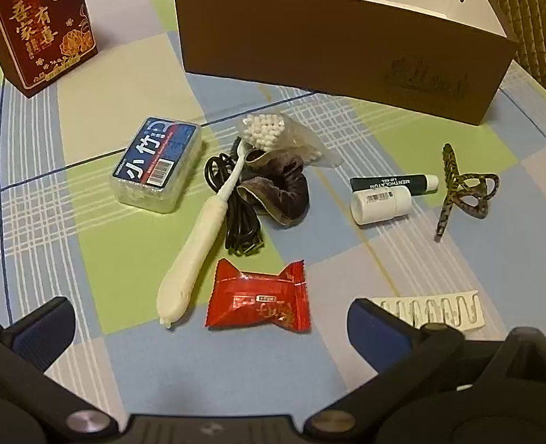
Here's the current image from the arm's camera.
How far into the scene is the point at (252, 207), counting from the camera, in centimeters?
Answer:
Approx. 32.2 cm.
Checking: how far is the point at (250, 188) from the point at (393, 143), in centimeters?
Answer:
Approx. 17.2 cm.
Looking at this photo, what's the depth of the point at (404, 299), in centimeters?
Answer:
Approx. 26.7 cm.
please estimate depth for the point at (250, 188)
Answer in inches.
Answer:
Approx. 12.3 in.
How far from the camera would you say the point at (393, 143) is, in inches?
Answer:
Approx. 15.8 in.
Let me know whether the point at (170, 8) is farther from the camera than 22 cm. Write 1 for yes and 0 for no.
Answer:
1
